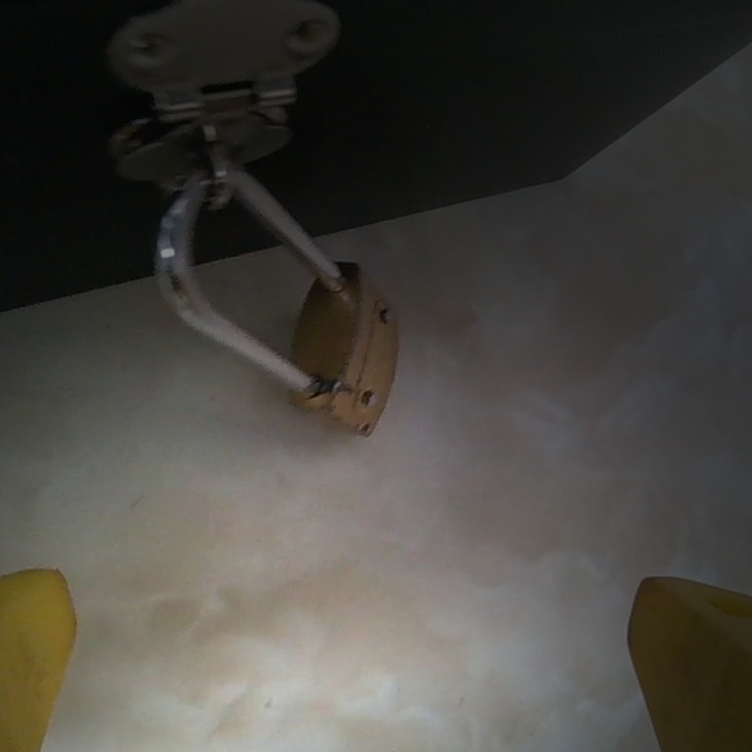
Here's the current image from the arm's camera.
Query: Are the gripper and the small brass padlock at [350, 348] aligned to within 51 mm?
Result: yes
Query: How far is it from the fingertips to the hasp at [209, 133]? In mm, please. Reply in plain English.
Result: The fingertips are 69 mm from the hasp at [209, 133].
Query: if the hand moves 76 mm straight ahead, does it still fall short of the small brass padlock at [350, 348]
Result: no
